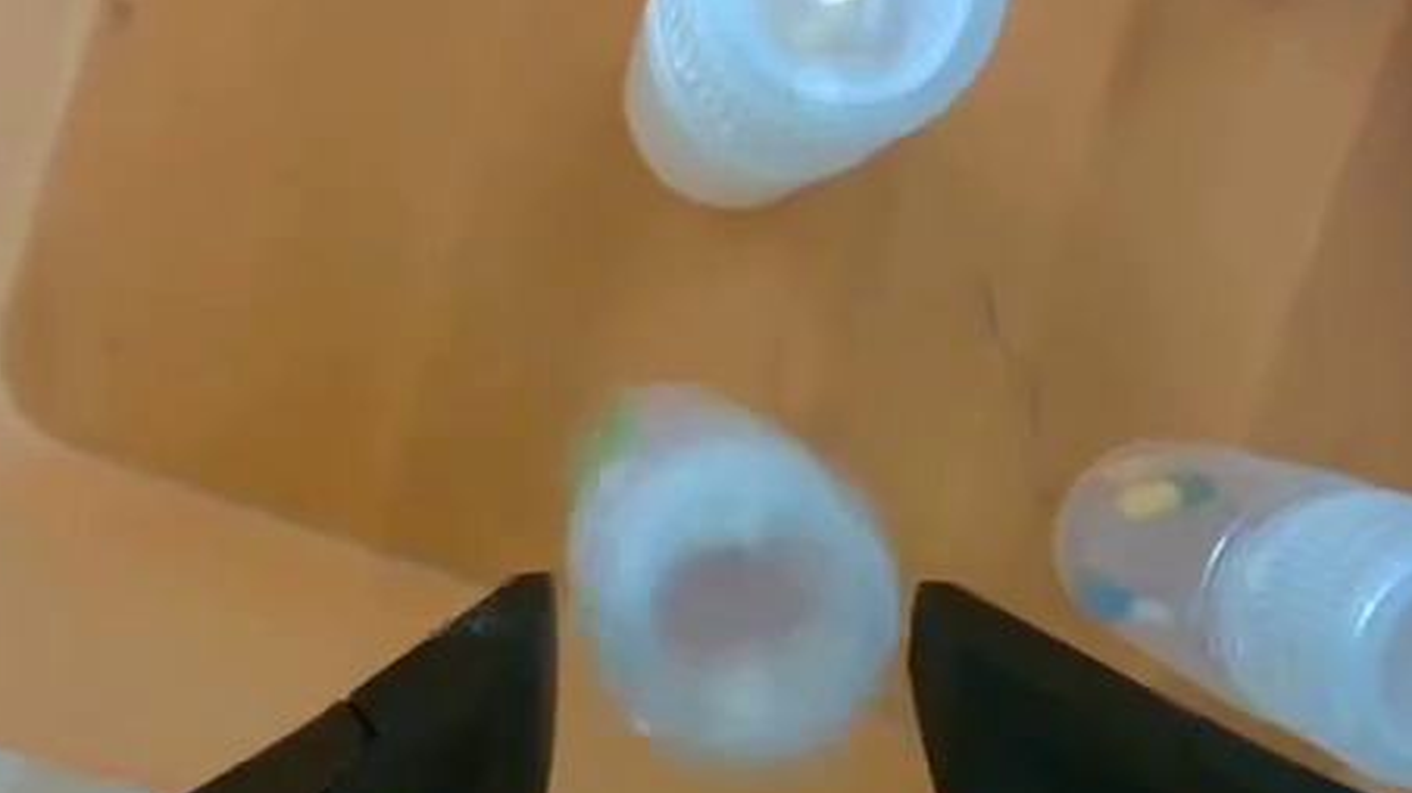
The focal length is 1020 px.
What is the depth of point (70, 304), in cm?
15.1
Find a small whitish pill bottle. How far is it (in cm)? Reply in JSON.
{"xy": [1369, 610], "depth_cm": 10.9}
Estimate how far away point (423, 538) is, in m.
0.16
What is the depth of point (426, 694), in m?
0.08
